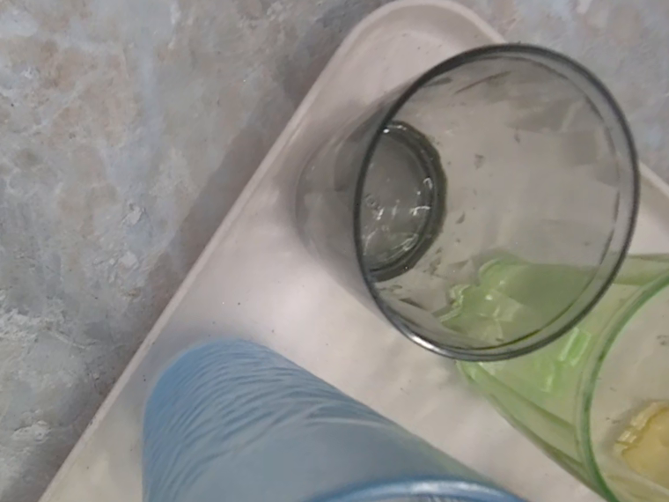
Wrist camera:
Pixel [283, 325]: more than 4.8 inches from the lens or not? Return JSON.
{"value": true}
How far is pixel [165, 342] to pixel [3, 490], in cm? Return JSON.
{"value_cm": 8.7}
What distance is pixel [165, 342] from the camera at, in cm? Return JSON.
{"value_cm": 21.9}
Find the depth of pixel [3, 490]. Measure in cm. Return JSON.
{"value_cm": 20.5}
